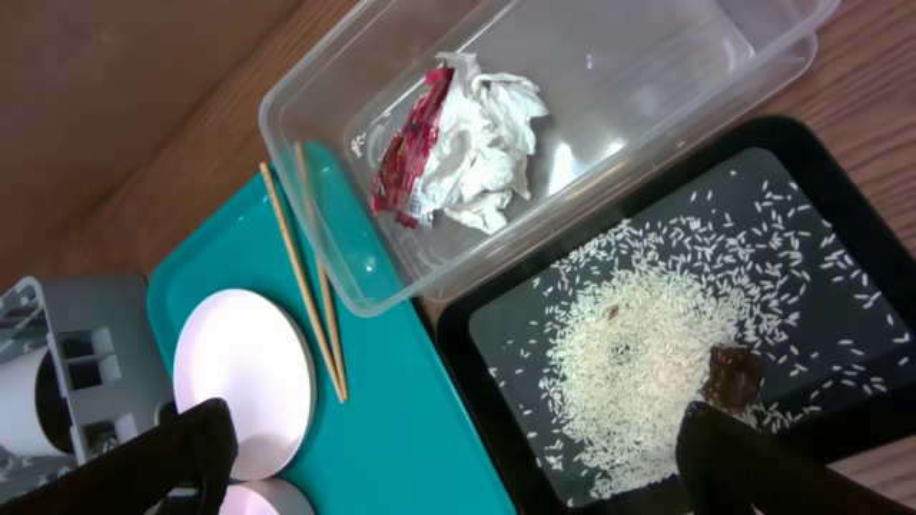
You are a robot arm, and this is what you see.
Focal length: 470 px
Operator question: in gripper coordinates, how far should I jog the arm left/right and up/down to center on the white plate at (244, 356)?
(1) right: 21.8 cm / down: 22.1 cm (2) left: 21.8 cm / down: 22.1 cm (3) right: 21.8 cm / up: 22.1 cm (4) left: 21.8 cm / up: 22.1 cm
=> 2
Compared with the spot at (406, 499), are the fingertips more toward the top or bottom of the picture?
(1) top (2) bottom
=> 1
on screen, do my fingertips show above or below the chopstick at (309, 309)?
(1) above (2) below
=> 2
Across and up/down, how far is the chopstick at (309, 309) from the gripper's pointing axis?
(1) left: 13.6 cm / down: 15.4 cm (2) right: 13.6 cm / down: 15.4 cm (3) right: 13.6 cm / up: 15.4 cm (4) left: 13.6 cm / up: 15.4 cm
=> 1
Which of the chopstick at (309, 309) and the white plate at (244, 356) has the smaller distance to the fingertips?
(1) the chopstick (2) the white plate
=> 1
